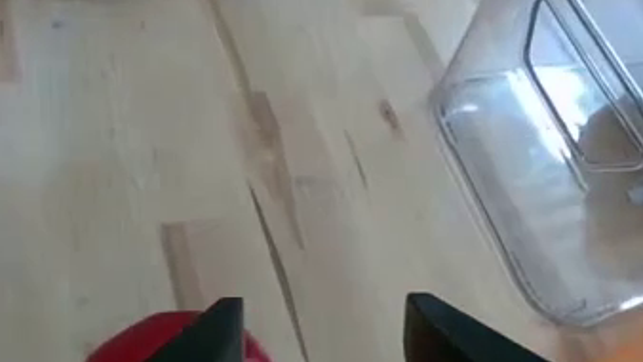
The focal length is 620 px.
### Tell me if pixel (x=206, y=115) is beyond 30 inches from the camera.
nope

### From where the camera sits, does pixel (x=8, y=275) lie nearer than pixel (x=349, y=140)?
yep

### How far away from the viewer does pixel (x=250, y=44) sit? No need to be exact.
roughly 13 inches

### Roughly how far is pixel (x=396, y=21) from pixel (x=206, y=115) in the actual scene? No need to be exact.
roughly 5 inches

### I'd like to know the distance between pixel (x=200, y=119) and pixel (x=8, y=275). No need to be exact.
roughly 4 inches

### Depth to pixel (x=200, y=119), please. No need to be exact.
roughly 11 inches

